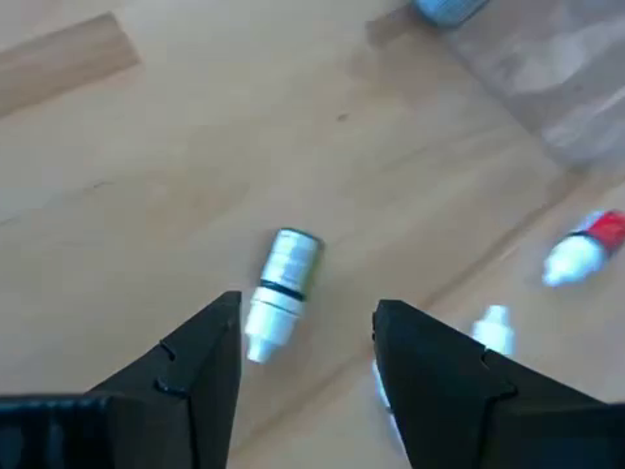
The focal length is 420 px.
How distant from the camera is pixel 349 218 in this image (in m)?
0.18

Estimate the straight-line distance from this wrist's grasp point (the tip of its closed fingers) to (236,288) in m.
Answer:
0.06

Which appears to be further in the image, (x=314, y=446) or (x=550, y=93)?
(x=550, y=93)

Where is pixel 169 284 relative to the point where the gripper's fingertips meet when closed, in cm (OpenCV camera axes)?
(-5.2, -0.2, 4.1)

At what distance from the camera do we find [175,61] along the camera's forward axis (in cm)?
16.1

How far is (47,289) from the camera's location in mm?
136

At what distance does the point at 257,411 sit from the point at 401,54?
16.7 centimetres

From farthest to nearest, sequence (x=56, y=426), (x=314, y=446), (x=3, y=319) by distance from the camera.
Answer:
(x=314, y=446) → (x=3, y=319) → (x=56, y=426)

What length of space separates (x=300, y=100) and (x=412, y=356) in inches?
4.88

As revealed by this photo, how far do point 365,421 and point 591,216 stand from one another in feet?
0.49

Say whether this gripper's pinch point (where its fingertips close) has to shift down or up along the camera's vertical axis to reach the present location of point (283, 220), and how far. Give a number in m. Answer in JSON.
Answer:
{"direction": "up", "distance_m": 0.026}

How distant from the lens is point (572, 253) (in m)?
0.20

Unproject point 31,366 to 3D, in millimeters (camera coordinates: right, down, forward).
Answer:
(-94, 44, 132)

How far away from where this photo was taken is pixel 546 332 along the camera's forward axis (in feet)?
0.68

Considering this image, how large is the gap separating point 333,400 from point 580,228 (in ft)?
0.47

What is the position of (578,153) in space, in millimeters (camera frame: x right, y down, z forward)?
(136, -42, 229)

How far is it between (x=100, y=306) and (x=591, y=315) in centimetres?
22.5

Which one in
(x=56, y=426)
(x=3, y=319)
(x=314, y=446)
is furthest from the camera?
(x=314, y=446)

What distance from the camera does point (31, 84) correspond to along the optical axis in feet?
0.47

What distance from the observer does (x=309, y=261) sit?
0.15 meters

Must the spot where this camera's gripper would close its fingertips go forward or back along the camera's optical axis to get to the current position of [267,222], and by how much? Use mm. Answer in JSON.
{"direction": "forward", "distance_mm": 56}

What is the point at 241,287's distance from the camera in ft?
0.52

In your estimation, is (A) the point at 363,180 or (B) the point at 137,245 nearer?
(B) the point at 137,245

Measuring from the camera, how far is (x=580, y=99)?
234mm

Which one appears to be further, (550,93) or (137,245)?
(550,93)

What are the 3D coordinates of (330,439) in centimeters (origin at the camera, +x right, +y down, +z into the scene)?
(0.6, 8.0, 16.5)

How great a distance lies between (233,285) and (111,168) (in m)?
0.06
